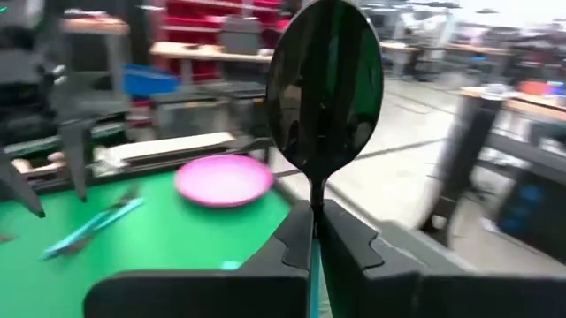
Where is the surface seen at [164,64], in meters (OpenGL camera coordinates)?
(-1.439, 1.146, -3.415)

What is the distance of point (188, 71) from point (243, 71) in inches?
26.17

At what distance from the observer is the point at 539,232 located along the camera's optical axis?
1885 millimetres

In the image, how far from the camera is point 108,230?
482 millimetres

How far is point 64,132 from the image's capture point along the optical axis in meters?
0.28

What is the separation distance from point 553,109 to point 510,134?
42.2 centimetres

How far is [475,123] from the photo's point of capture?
1.45 meters

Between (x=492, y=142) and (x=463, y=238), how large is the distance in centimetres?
87.9

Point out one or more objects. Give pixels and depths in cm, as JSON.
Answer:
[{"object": "spoon", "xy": [325, 80], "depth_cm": 9.1}]

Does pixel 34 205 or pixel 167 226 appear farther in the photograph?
pixel 167 226

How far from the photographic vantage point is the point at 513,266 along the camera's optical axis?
175.4 centimetres

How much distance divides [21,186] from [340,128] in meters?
0.29

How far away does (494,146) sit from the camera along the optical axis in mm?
2250

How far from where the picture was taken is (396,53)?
5.72 metres

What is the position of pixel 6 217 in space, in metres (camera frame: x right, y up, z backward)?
(-0.471, -0.098, -0.479)

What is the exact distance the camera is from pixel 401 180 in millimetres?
2565

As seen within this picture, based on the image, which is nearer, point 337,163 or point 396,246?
point 337,163

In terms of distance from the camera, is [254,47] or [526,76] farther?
[254,47]
